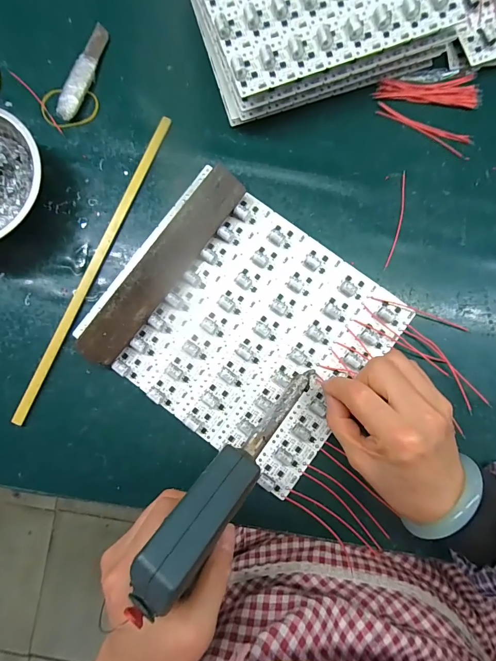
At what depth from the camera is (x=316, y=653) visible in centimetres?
22.4

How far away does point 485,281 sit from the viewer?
0.999ft

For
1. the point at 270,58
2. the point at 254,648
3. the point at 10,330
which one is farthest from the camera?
the point at 10,330

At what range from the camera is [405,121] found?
1.046 ft

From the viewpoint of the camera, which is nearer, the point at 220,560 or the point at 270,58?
the point at 220,560

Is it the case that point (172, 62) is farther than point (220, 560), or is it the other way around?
point (172, 62)

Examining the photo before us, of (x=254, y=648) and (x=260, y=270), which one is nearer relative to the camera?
(x=254, y=648)

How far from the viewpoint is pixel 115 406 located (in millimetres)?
301

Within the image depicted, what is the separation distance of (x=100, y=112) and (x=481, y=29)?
36.8 centimetres

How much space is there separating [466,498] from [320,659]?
0.145 m

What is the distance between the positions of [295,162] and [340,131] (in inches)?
2.14

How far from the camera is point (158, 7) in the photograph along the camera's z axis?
33.1 cm

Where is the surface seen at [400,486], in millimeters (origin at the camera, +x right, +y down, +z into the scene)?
(102, 104, 221)

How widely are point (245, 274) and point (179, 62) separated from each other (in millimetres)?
227

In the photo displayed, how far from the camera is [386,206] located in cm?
31.2

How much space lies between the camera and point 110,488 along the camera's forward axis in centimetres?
29.4

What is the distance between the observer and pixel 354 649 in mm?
244

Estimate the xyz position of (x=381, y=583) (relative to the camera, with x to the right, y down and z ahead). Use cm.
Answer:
(12.3, 23.4, 30.7)

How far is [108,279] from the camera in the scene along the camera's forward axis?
0.310 m

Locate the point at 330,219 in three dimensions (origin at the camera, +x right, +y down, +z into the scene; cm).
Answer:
(7.7, -10.4, 31.2)

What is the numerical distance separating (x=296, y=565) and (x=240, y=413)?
158 mm

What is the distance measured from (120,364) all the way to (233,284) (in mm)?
124

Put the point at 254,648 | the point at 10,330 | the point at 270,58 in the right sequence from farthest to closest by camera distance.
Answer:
1. the point at 10,330
2. the point at 270,58
3. the point at 254,648
